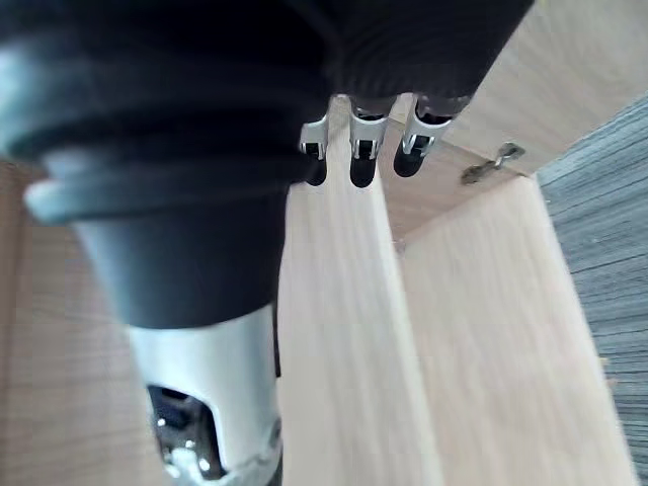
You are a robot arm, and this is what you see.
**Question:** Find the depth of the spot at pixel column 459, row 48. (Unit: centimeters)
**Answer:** about 6.8 centimeters

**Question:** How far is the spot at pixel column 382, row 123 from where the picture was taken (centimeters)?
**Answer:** about 15.3 centimeters

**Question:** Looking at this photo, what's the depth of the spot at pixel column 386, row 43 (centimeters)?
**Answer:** about 6.4 centimeters

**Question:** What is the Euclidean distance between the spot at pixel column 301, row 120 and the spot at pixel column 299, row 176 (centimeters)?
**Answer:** about 1.2 centimeters

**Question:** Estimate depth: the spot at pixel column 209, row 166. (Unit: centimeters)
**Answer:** about 4.7 centimeters

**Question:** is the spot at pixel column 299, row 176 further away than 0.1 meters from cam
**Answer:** no

